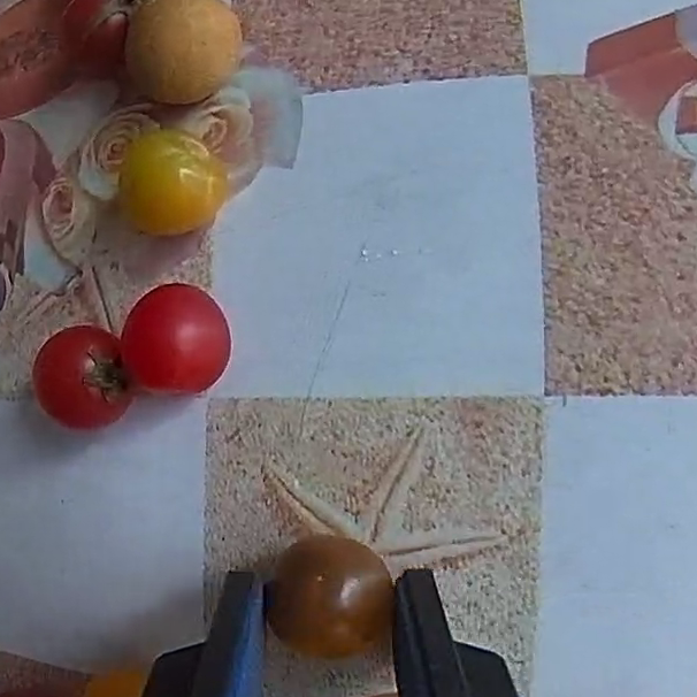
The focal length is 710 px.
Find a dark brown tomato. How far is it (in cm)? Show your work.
Location: (329, 592)
Edges: (329, 535), (329, 658)
Apparent size = 658 - 535 = 123 px
Real size: about 2.1 cm
Depth = focal length * real size / apparent size = 710 * 2.1 / 123 = 12.1 cm
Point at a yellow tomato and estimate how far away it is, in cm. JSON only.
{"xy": [170, 182], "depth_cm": 12.8}
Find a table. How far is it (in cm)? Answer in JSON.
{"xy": [687, 346], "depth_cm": 11.5}
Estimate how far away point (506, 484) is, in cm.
12.4
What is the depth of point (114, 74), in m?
0.15
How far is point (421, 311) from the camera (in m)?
0.13
